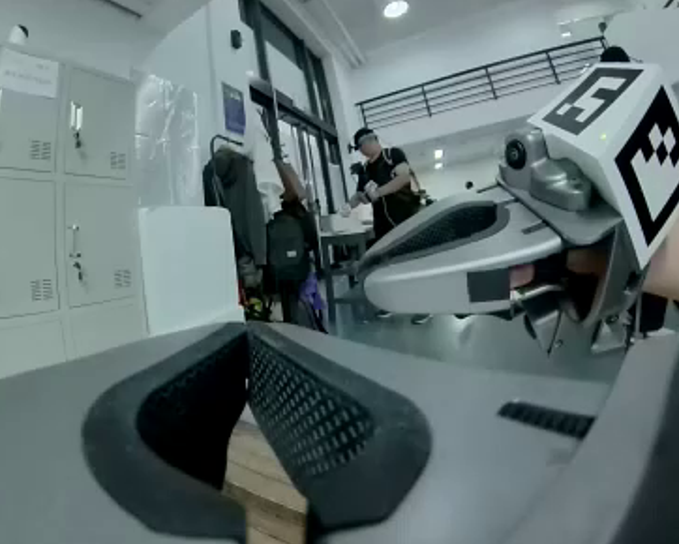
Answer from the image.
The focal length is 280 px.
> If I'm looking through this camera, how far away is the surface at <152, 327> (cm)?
Roughly 98.6 cm from the viewpoint.
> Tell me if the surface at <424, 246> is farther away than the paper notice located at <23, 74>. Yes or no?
No
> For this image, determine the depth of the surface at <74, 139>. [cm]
The surface at <74, 139> sits about 60.1 cm away.
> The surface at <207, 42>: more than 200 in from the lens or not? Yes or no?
No
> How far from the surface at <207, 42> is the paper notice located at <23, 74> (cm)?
Estimated: 193.5 cm.
